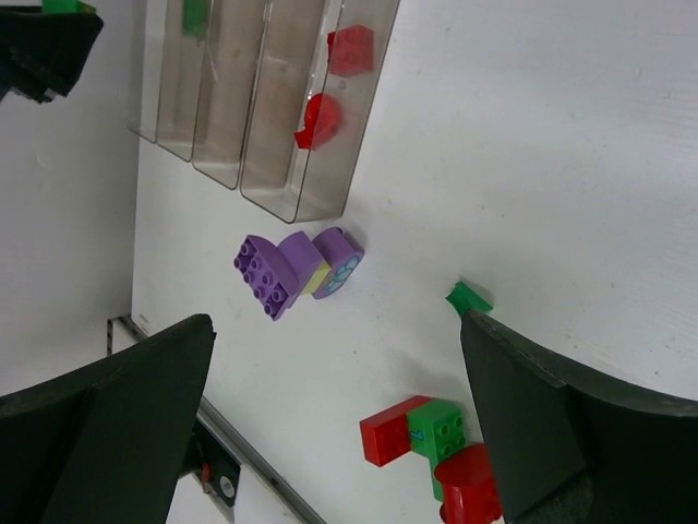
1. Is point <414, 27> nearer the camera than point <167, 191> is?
Yes.
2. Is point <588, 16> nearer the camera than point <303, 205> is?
Yes.
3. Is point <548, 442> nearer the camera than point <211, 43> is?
Yes.
